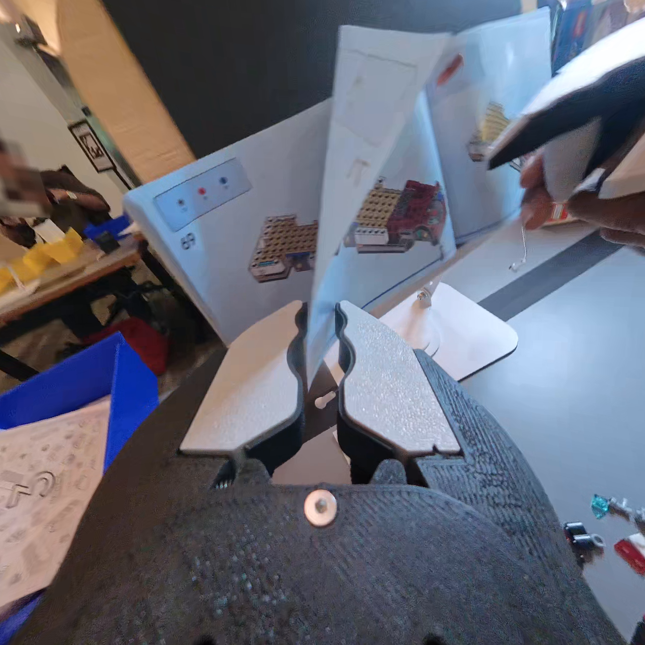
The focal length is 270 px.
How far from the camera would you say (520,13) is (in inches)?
8.56

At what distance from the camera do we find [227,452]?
6.3 centimetres

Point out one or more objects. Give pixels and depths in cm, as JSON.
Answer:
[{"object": "instruction booklet", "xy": [244, 216], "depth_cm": 15.7}, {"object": "printed sheet", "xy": [42, 488], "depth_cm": 29.7}, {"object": "blue bin", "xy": [70, 384], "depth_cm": 41.1}, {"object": "white stand", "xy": [464, 335], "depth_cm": 35.5}]

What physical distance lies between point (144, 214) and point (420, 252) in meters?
0.18

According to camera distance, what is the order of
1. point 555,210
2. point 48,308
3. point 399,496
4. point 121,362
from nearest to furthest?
point 399,496 < point 121,362 < point 555,210 < point 48,308

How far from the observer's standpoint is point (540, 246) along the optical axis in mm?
433

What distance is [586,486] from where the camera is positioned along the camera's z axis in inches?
8.81

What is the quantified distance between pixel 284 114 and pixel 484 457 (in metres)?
0.19

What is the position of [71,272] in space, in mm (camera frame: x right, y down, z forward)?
(-1224, -243, 1319)

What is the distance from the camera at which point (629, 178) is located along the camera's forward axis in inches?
3.32

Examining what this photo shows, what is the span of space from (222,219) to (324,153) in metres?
0.08

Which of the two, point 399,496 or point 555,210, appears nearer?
point 399,496

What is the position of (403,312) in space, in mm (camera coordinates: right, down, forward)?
(121, -14, 407)

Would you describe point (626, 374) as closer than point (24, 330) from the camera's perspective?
Yes

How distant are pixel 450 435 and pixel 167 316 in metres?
2.40

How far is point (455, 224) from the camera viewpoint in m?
0.21

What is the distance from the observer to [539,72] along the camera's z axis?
0.23m

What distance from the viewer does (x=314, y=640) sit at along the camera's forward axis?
0.119 ft
